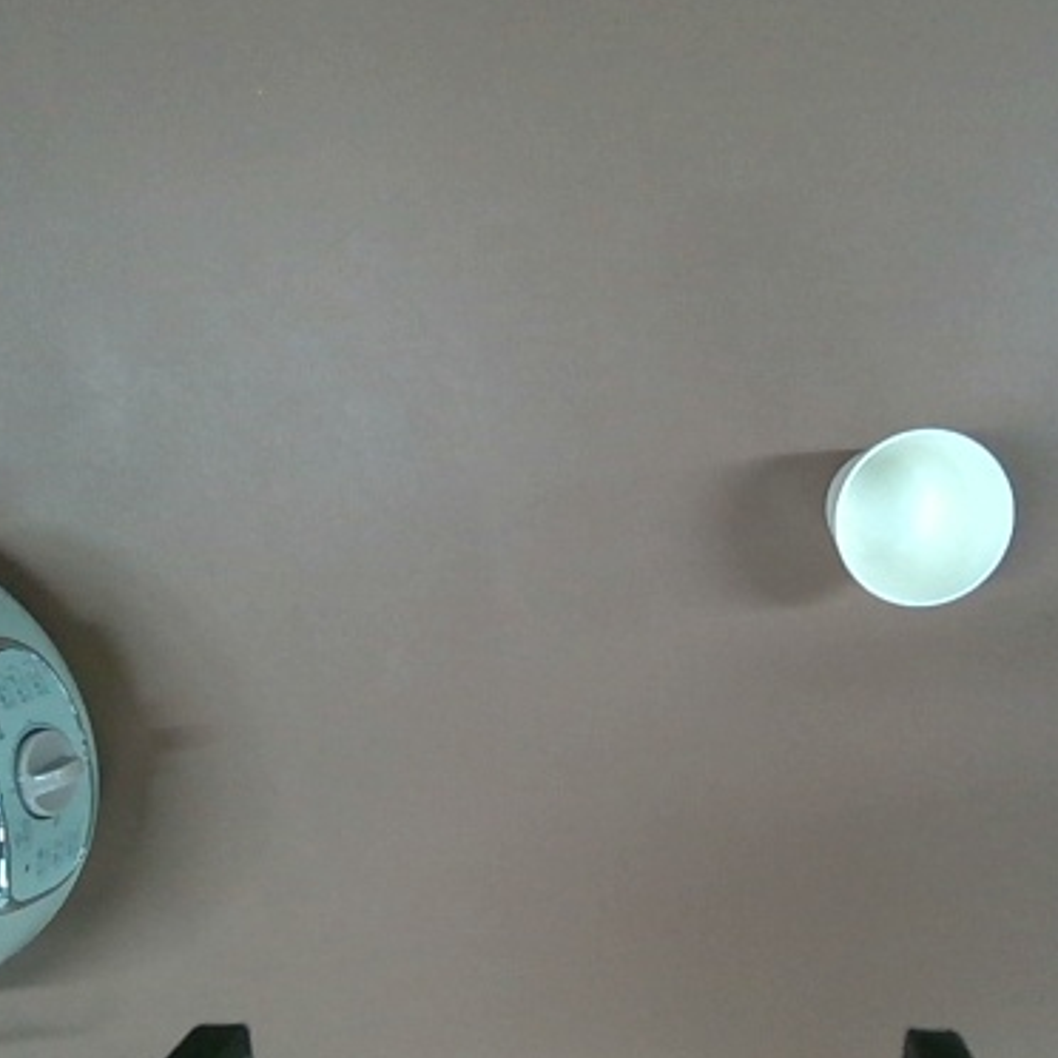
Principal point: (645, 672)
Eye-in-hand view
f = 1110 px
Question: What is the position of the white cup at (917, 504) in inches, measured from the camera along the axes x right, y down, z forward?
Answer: [4.9, -3.0, 19.8]

